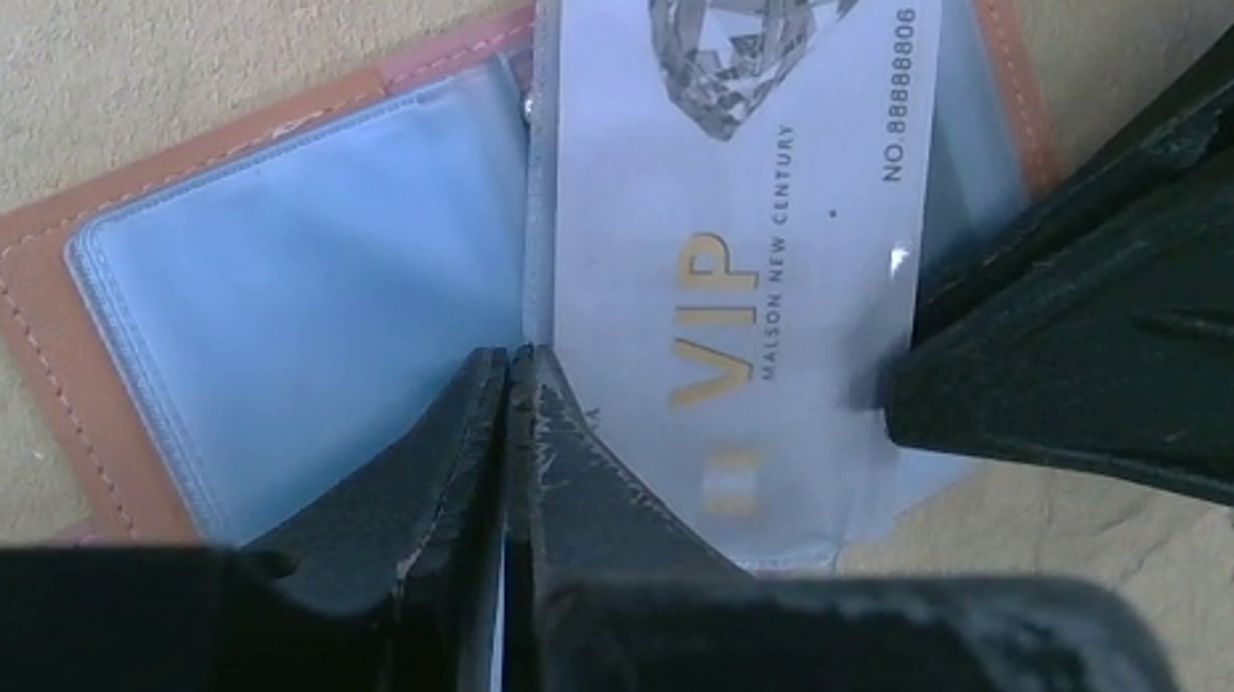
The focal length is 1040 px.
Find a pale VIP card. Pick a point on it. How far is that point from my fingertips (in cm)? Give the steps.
Where the fingertips would meet: pixel (508, 371), depth ≈ 14.8 cm
Pale VIP card: pixel (744, 120), depth ≈ 14.5 cm
Forward = object depth - fingertip depth = 14.5 - 14.8 = -0.3 cm
Right of the fingertips ≈ 3.3 cm
Down from the fingertips ≈ -3.6 cm
Distance = sqrt(forward^2 + right^2 + down^2) = sqrt((-0.3)^2 + 3.3^2 + (-3.6)^2) = 4.9 cm
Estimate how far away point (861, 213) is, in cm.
15.1
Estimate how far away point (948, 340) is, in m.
0.146
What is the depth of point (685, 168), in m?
0.145
